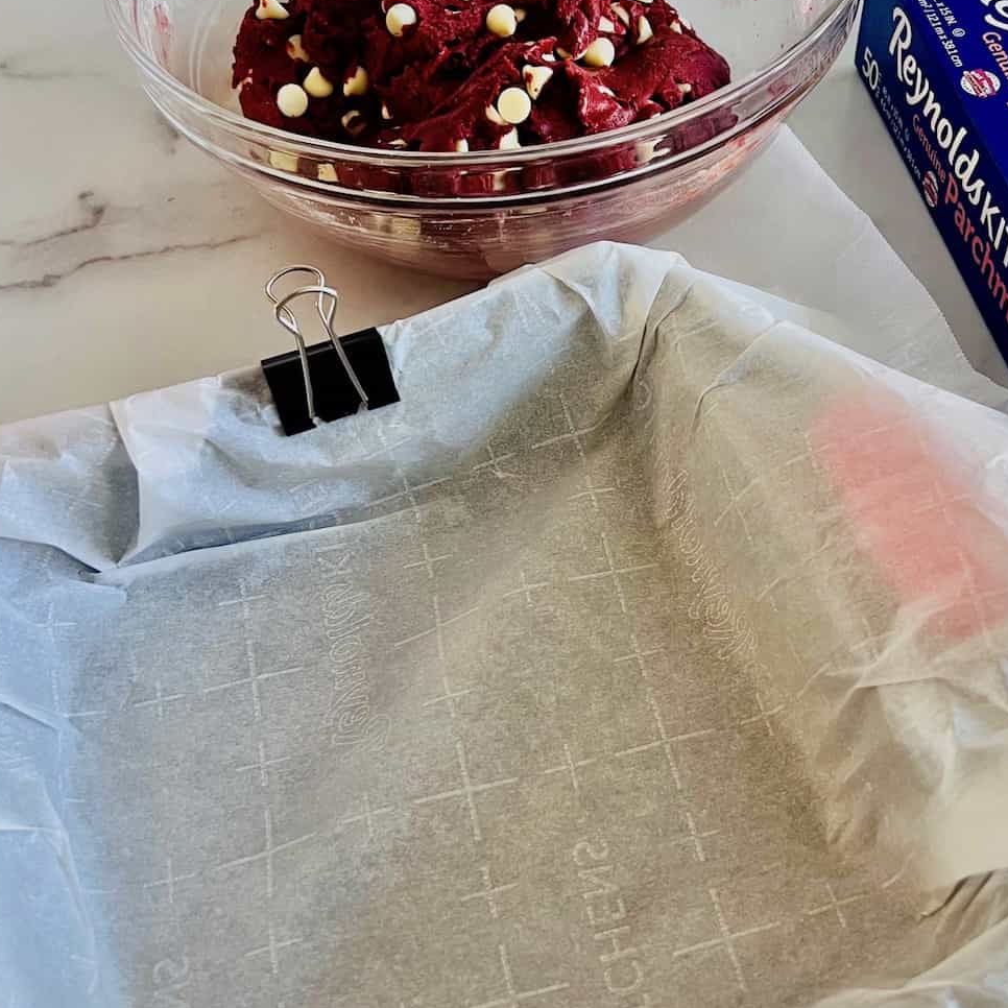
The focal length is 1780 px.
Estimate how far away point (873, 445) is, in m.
0.436
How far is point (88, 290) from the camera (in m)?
0.535
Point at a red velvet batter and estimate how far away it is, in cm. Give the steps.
Position in the image: (469, 56)
Endpoints: (235, 56), (716, 53)
Span in pixels = sqrt((716 - 235)^2 + (56 - 53)^2) = 481 px
Actual span: about 13.1 cm
Distance from the camera = focal length * actual span / span in pixels = 1780 * 13.1 / 481 = 48.5 cm
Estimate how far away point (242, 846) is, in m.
0.429
